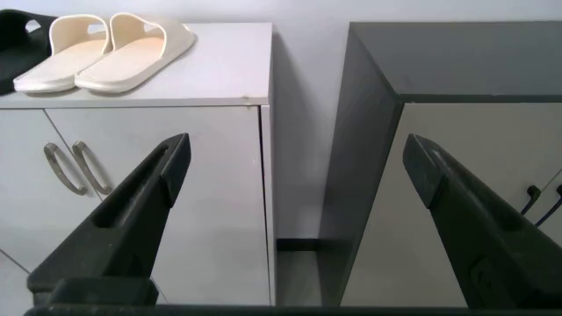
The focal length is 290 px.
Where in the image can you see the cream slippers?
(104, 48)

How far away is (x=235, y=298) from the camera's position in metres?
0.604
